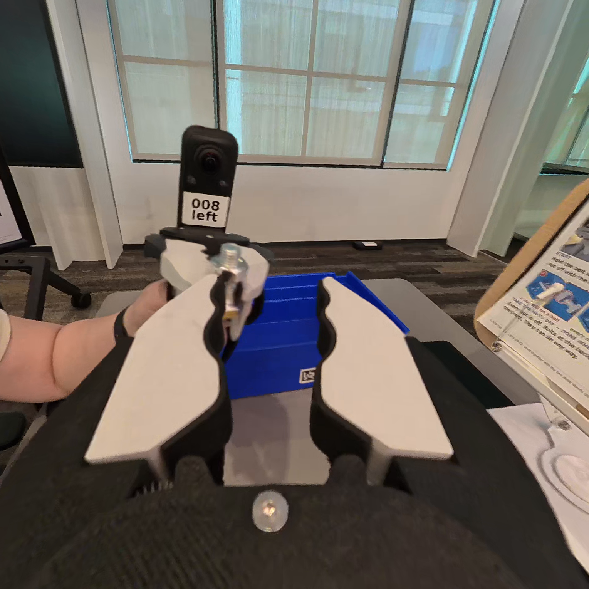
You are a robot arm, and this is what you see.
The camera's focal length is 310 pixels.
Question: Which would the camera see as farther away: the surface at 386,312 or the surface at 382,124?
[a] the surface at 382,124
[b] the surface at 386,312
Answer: [a] the surface at 382,124

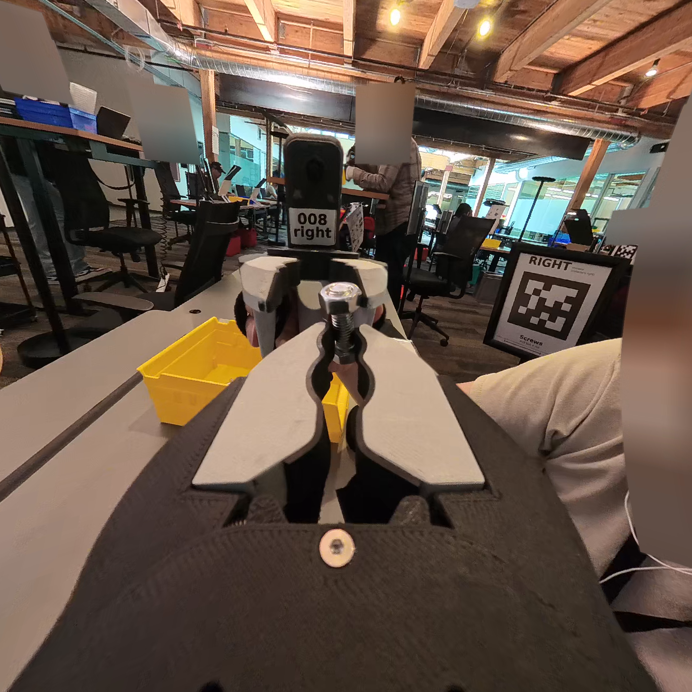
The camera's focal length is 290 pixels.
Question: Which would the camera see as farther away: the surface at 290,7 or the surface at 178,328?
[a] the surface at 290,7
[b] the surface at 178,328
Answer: [a] the surface at 290,7

